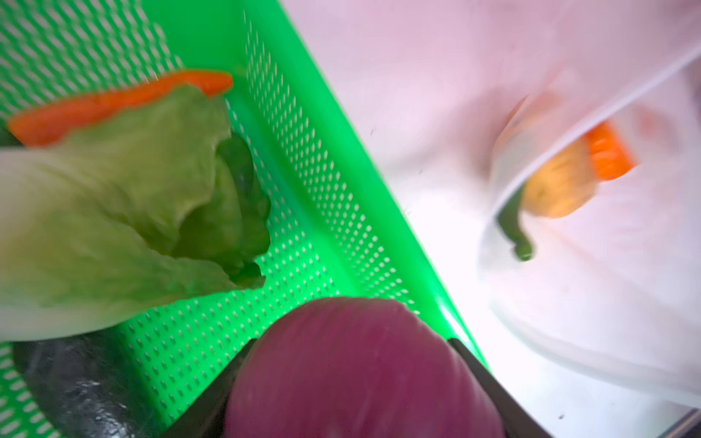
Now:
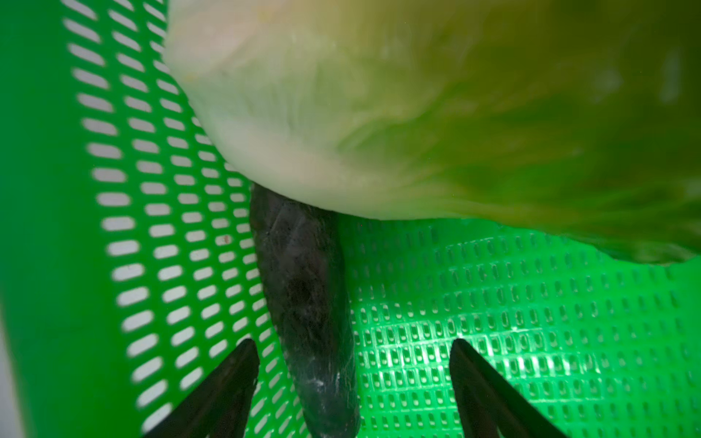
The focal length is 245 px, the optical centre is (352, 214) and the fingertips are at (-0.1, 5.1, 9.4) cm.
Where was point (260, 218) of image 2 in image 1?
[23, 361]
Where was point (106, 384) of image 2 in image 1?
out of view
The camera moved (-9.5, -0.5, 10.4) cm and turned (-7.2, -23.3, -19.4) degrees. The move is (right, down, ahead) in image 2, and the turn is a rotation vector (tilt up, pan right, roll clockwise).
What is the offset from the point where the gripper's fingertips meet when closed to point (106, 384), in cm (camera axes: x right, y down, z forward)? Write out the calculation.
In image 1: out of view, so can't triangulate
Estimated depth ~ 7.7 cm
Right of the camera ~ -7.7 cm
Down from the camera ~ 5.0 cm
From the fingertips = (right, down, depth) - fingertips = (-7.7, 5.0, 7.7) - (-0.1, 5.1, 9.4) = (-7.6, -0.1, -1.7) cm
Would the fingertips close on that exact spot? no
